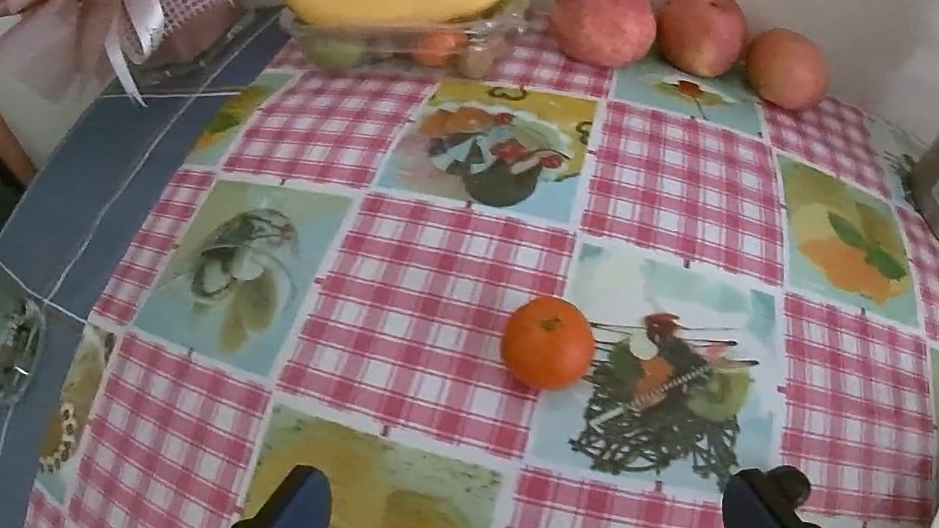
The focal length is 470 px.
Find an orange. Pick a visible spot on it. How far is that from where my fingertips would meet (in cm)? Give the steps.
Where the fingertips would meet: pixel (522, 453), depth ~ 13.1 cm
Orange: pixel (546, 339), depth ~ 18.7 cm
Ahead = object depth - fingertip depth = 18.7 - 13.1 = 5.6 cm
Right of the fingertips ~ 1.0 cm
Down from the fingertips ~ -3.1 cm
Total distance = sqrt(ahead**2 + right**2 + down**2) = sqrt(5.6**2 + 1.0**2 + (-3.1)**2) = 6.5 cm
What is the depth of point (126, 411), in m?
0.191
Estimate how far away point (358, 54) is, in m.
0.293
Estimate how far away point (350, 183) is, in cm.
25.5
